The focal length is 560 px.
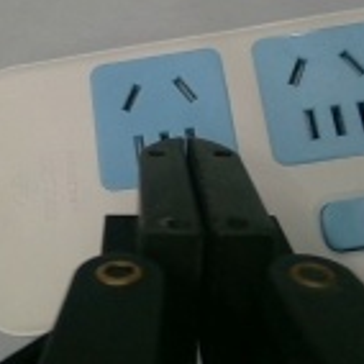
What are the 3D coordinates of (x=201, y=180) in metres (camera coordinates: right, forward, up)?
(0.003, 0.090, 0.000)

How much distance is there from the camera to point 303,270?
0.240 feet

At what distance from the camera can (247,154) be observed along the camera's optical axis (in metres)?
0.137

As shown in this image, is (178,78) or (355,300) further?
(178,78)

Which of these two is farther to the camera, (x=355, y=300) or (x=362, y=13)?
(x=362, y=13)

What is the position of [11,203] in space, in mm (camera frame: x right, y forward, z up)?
(-43, 137, -5)

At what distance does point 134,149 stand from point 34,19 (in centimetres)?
7.5

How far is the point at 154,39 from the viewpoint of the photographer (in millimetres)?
178

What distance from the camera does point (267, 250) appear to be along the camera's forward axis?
0.251 ft

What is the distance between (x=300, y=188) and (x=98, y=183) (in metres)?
0.049

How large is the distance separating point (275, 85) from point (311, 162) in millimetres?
21

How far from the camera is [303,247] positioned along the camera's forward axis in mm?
132

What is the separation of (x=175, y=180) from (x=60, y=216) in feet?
0.181

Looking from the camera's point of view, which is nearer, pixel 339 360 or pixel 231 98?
pixel 339 360

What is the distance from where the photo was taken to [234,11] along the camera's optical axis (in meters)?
0.179

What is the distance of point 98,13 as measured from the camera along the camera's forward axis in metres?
0.181

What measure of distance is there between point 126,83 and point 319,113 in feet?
0.159

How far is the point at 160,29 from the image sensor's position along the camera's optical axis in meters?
0.179

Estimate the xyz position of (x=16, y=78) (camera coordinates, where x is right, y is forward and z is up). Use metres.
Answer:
(-0.045, 0.145, 0.028)

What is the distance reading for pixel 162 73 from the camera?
0.143 meters

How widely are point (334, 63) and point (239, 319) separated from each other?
3.38 inches
